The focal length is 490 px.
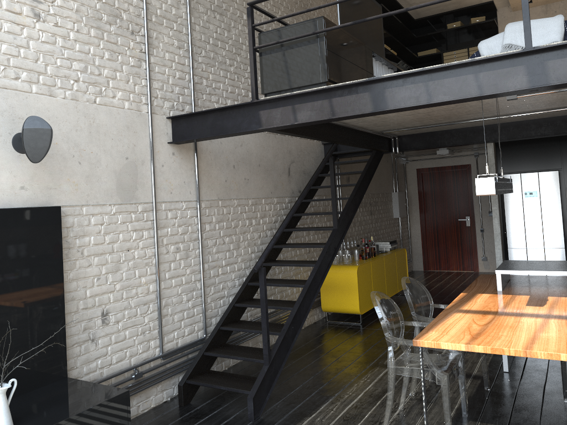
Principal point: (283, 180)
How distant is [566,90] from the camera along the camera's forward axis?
4.06 m

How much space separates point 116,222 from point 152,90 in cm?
123

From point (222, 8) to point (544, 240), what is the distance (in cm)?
529

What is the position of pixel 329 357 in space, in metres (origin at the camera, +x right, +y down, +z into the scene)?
(0.49, 1.86, 5.15)

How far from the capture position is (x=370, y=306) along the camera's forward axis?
6710 mm

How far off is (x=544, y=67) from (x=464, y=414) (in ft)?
8.19

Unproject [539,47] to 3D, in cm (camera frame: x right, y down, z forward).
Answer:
(154, -80, 294)

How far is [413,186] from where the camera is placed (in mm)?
10738

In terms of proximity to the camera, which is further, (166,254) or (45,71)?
(166,254)

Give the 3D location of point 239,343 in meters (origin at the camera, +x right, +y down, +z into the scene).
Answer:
(-0.46, 1.70, 5.13)

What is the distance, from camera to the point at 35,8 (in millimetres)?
3449

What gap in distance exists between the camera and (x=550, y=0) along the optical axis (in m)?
9.26

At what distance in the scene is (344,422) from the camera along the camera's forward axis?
3.64 meters

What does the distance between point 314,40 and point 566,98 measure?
2.56 meters

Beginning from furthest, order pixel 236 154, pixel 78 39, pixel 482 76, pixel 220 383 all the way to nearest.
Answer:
pixel 236 154 > pixel 220 383 > pixel 78 39 > pixel 482 76

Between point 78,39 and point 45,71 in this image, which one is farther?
point 78,39

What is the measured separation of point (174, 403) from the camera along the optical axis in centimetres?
419

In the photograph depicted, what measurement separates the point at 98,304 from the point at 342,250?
14.7 ft

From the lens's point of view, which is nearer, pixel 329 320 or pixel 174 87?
pixel 174 87

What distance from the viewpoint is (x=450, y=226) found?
10368 mm

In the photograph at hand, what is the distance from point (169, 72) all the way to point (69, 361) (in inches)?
102

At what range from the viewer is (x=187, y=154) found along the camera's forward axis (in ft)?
15.4

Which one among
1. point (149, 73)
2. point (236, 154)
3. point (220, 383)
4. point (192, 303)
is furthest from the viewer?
point (236, 154)
